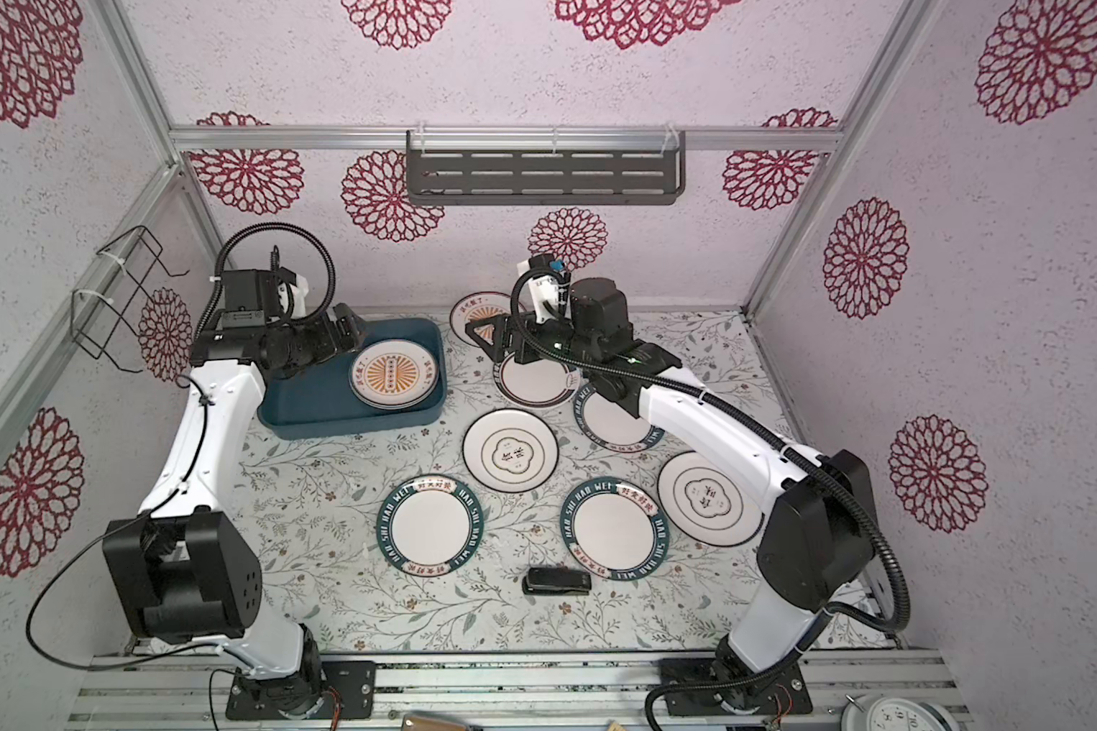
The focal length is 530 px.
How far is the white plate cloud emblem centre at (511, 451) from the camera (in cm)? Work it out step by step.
Opposite edges: (461, 451), (561, 451)
Actual span ≈ 18.6 cm
Apparent span = 561 - 461 = 100 px
Depth = focal length × actual span / apparent span = 530 × 18.6 / 100 = 98.6 cm
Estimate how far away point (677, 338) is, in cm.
120.2
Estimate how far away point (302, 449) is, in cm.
101.1
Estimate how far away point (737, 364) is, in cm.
114.8
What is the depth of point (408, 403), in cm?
105.1
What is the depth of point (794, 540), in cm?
46.6
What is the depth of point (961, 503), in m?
0.757
